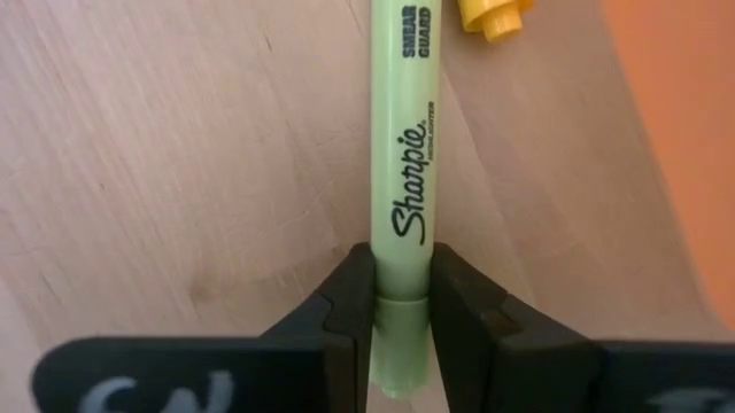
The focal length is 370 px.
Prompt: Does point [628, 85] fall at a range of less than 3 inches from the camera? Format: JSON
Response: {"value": false}

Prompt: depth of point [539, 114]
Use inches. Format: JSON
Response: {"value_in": 4.2}

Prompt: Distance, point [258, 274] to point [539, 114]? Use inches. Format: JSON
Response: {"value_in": 3.7}

